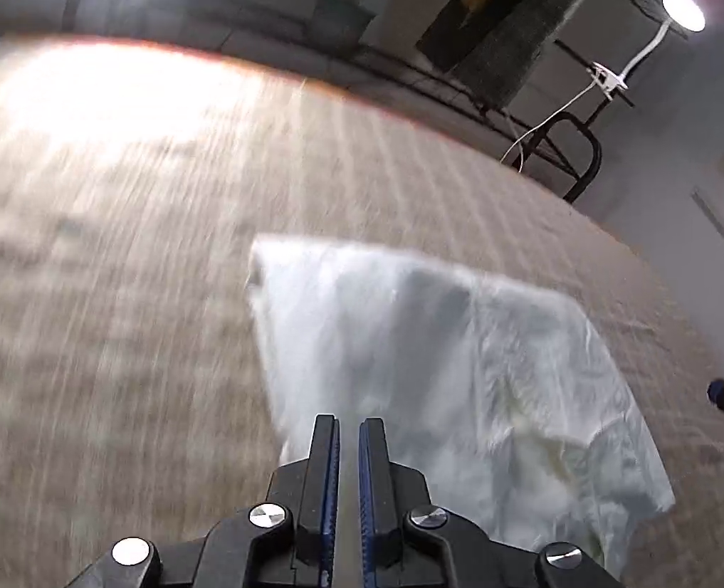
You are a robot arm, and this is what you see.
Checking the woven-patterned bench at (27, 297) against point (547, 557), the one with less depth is point (547, 557).
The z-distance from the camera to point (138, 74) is 37.2 cm.
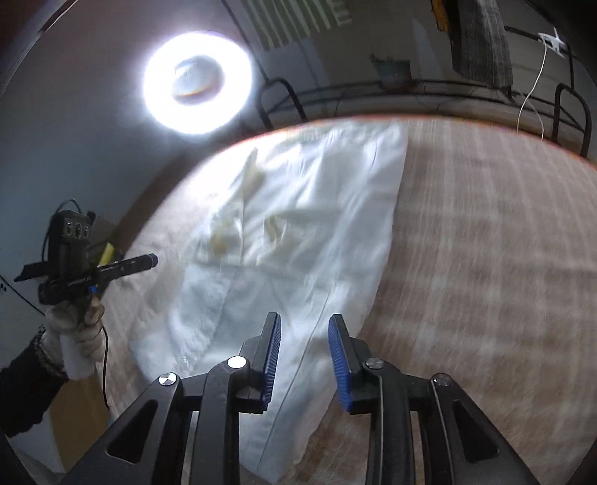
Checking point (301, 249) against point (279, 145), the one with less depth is point (301, 249).
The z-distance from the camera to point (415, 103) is 97.8 cm.
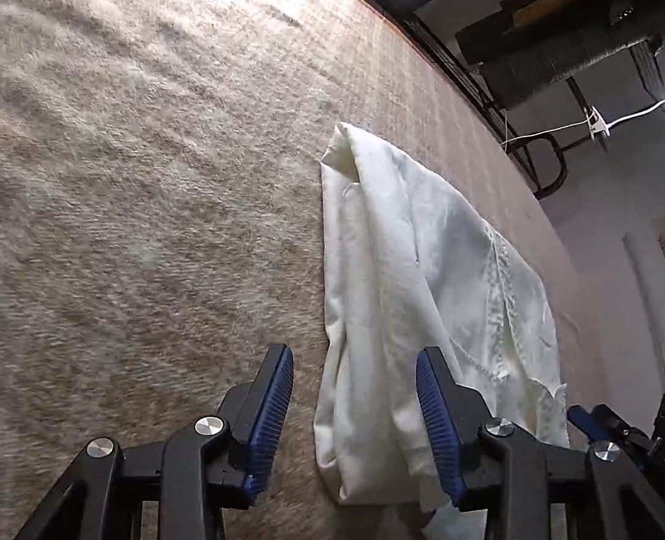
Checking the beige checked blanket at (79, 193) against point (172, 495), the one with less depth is point (172, 495).
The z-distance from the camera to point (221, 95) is 17.7 cm.
